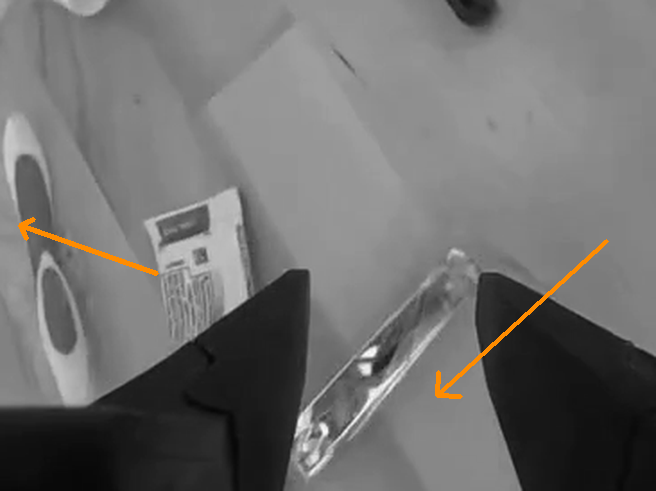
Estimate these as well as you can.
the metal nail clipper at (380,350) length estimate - 3 inches
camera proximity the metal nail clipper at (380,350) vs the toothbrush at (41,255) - The metal nail clipper
